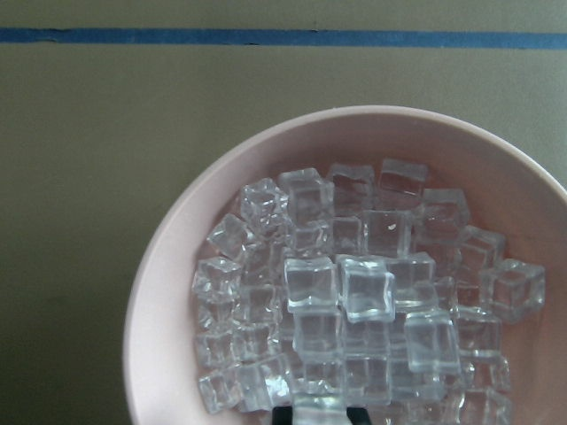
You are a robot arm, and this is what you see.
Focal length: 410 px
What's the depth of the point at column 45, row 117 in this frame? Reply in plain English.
The distance between the lens and the point at column 45, row 117 is 26.8 cm.
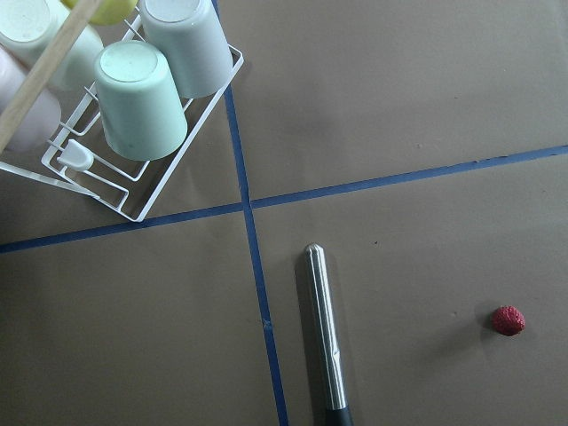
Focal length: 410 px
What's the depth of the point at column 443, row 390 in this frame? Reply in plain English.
The distance between the lens and the point at column 443, row 390 is 44.5 cm.
